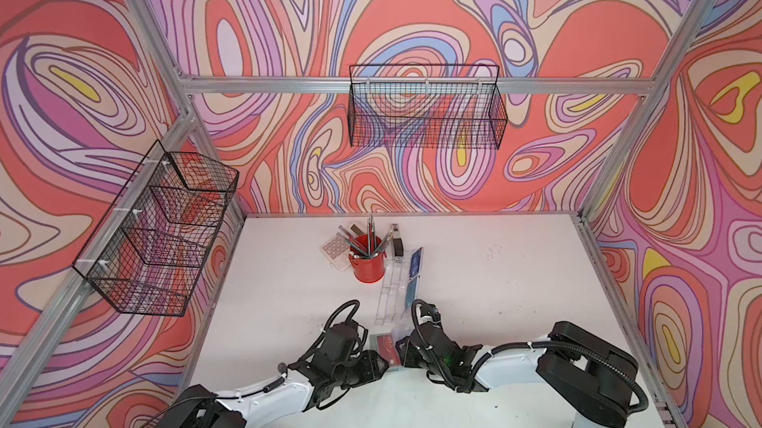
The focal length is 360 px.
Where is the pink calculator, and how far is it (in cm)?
(336, 249), 112.2 cm
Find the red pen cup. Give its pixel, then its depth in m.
(368, 261), 1.028 m
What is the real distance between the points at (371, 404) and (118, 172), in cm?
73.3
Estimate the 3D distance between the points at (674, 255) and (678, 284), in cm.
7.1
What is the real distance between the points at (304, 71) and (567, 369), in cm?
89.0
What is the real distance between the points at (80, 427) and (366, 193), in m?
0.894
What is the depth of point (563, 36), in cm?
86.8
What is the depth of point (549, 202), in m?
1.274
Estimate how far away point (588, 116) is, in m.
1.026
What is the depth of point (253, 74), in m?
0.922
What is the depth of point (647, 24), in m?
0.844
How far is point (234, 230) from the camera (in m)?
1.253
